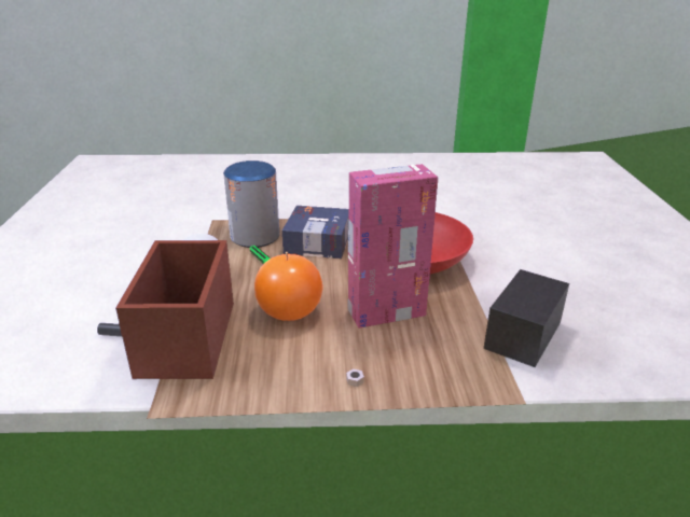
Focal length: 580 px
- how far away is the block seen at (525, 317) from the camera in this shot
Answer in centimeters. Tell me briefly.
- 59.8cm from the camera.
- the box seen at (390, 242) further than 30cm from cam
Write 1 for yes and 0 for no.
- 1
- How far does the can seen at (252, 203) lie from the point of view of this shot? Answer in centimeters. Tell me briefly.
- Around 80.4cm.
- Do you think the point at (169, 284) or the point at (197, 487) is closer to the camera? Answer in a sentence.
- The point at (169, 284) is the nearer one.
